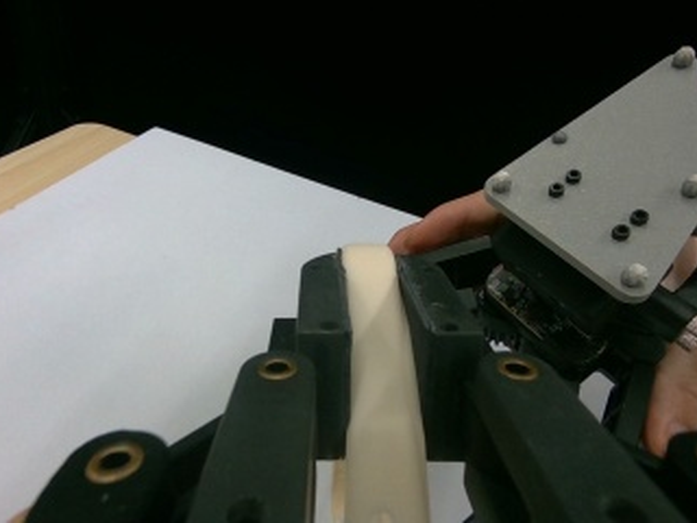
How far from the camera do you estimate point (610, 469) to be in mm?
53

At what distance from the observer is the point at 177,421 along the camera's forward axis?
0.27 metres

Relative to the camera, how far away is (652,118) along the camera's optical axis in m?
0.15

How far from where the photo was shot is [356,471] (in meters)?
0.07

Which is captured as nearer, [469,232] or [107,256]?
[469,232]

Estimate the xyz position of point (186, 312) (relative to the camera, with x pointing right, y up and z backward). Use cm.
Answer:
(-11.6, -3.7, -33.2)

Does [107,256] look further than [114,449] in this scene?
Yes

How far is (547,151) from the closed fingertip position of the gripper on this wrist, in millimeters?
89

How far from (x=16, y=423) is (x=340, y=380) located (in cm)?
25.5

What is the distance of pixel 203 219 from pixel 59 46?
3.514 ft

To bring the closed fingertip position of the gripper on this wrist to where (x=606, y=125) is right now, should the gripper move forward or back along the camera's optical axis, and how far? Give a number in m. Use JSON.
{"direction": "forward", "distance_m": 0.044}

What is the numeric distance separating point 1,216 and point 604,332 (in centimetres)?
42.4

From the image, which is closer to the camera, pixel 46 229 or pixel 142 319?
pixel 142 319

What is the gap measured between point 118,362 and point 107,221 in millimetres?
152

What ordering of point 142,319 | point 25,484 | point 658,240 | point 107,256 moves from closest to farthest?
point 658,240 < point 25,484 < point 142,319 < point 107,256

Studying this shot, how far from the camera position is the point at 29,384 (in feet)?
0.87

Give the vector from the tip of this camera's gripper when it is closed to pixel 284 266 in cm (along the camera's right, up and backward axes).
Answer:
(-5.8, 0.3, -27.9)

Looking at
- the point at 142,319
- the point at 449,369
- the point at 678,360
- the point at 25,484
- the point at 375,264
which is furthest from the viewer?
the point at 142,319

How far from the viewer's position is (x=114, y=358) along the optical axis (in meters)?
0.29

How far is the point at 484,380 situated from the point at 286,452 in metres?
0.03

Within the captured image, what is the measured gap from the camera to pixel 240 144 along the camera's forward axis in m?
1.16

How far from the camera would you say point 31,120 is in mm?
1212

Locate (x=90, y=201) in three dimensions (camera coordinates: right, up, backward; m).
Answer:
(-0.228, 0.053, -0.406)

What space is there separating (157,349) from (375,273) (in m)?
0.24

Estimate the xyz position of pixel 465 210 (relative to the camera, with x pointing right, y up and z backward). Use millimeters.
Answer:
(57, 25, -236)

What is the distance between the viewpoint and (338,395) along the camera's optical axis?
79 millimetres

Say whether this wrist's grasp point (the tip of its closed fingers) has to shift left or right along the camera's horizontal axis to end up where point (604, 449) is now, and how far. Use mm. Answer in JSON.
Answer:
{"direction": "right", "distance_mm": 25}
